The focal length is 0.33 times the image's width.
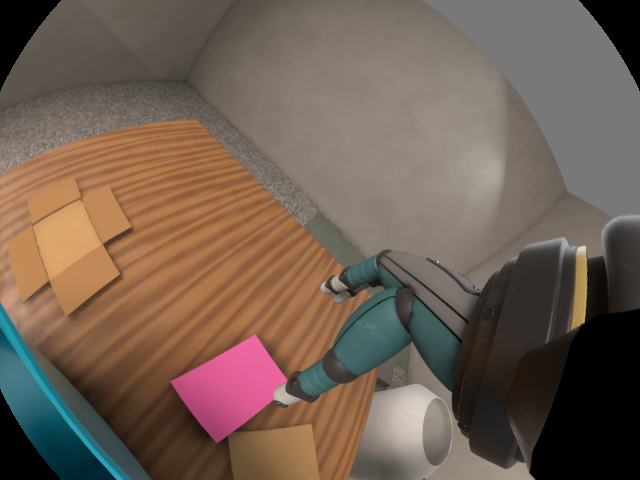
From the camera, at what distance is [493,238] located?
68.40 inches

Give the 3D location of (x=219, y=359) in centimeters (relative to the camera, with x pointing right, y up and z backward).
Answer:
(-11.8, -14.0, -20.3)

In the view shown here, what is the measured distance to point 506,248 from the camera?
167.2 cm

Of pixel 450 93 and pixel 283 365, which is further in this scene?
pixel 450 93

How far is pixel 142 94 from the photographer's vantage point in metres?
1.347

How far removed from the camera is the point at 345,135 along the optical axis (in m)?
1.857

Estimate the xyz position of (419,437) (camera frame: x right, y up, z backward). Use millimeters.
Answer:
(385, -765, -503)

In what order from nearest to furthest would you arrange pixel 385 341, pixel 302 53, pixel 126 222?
pixel 385 341 → pixel 126 222 → pixel 302 53

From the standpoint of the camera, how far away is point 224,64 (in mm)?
1807

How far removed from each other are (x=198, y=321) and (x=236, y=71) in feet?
9.053

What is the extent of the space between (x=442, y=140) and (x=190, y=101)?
2813 mm

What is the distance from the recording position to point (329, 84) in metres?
1.659

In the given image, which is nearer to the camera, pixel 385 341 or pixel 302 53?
pixel 385 341

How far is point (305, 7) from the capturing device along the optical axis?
1.255 meters

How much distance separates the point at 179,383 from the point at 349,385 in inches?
11.33

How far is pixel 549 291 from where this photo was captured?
21 mm

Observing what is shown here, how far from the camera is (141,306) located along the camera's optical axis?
0.191m

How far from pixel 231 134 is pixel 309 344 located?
2.366m

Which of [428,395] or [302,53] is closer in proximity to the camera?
[428,395]

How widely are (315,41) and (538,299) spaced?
8.026 feet

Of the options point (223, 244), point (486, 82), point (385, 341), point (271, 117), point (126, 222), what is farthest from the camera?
point (271, 117)

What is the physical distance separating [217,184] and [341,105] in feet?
5.931

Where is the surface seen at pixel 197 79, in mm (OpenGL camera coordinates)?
(-1685, 2207, -1989)
